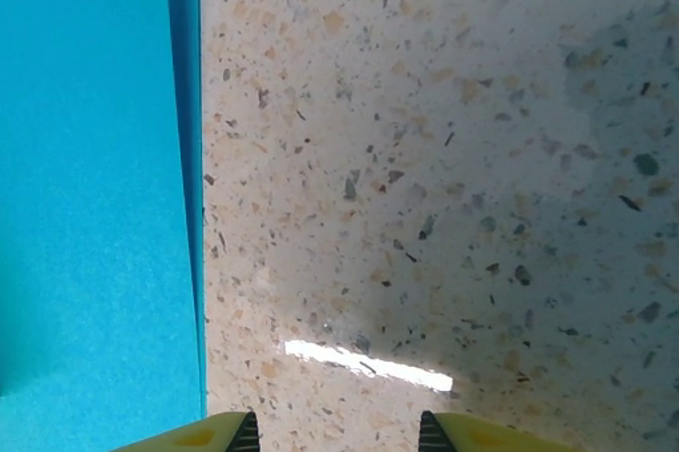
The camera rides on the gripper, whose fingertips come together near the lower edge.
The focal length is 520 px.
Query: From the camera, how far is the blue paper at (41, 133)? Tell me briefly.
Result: 0.127 m.
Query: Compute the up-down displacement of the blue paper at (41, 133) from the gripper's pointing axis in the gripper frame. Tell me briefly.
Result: 0.041 m up relative to the gripper axis.
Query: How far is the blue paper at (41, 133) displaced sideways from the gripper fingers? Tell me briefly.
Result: 0.073 m left or so.
